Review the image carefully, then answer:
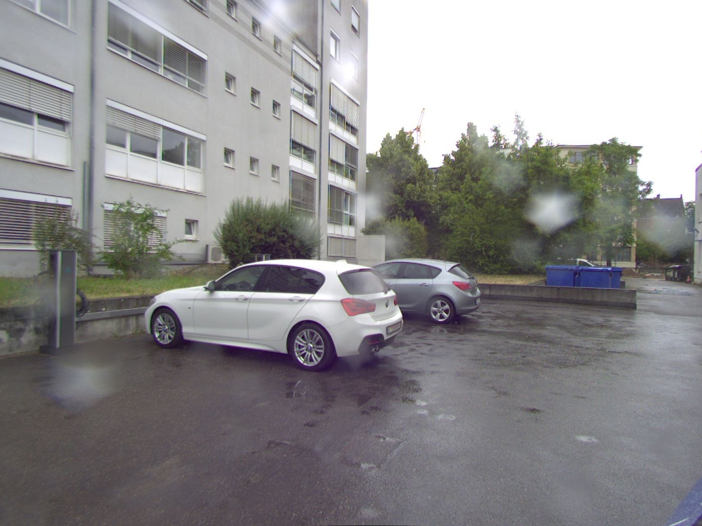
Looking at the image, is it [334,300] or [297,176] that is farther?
[297,176]

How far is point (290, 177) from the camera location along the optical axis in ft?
74.6

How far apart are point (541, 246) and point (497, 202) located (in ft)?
11.0

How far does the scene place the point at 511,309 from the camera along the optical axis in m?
13.3

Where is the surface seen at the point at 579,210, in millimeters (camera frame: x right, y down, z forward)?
(11411, -2526, 21247)

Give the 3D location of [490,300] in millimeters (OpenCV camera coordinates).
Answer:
(4709, 1223, 14456)

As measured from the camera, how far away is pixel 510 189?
75.1ft

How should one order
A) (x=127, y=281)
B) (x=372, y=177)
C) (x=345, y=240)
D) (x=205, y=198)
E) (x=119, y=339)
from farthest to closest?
1. (x=372, y=177)
2. (x=345, y=240)
3. (x=205, y=198)
4. (x=127, y=281)
5. (x=119, y=339)

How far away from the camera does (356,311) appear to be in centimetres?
568

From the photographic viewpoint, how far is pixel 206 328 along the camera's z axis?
666 cm

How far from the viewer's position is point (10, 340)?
631cm

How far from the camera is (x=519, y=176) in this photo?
72.1 ft

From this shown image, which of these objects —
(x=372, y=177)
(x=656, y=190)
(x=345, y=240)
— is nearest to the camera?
(x=345, y=240)

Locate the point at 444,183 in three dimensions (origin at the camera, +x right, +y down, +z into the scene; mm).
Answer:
(8962, -7306, 41384)

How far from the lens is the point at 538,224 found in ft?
76.4

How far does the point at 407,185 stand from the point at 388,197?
2.16 m

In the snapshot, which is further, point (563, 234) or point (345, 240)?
point (345, 240)

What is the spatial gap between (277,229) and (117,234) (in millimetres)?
4375

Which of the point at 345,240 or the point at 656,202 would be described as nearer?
the point at 345,240

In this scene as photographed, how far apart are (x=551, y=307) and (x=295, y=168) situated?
14.7 m

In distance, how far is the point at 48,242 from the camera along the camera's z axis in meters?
8.49

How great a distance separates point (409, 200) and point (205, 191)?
83.2 feet

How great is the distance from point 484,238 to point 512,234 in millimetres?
1482
